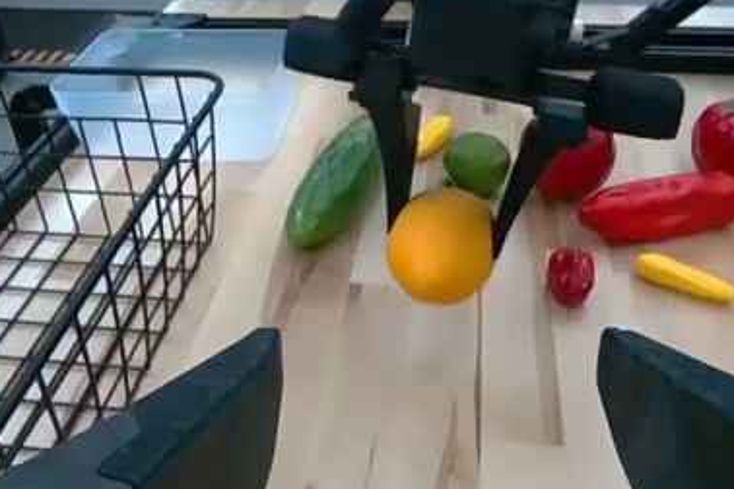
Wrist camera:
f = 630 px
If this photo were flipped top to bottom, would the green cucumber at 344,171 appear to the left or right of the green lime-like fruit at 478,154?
left
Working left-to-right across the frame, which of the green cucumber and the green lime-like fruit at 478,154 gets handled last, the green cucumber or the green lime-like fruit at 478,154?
the green lime-like fruit
